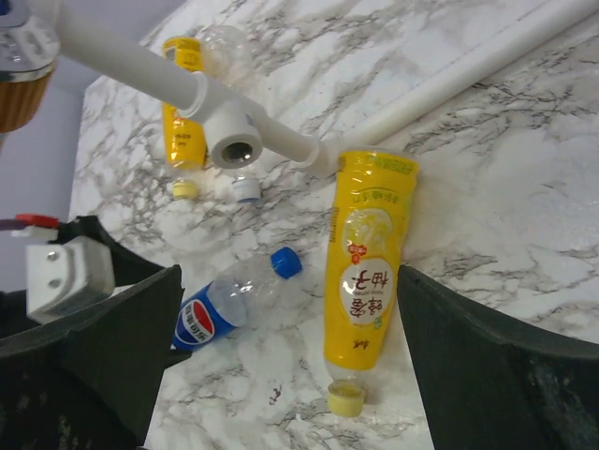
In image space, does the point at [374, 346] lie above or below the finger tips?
Below.
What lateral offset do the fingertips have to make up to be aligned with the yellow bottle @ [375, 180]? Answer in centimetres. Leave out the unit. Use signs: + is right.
6.1
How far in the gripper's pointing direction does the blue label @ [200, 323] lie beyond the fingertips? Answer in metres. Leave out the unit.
0.094
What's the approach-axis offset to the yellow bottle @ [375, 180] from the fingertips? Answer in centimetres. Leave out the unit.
12.2
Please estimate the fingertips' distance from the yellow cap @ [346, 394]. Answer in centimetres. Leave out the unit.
19.8
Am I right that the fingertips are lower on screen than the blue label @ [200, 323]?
No.
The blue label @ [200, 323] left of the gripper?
Yes.
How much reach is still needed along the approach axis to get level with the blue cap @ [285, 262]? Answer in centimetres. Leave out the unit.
13.0
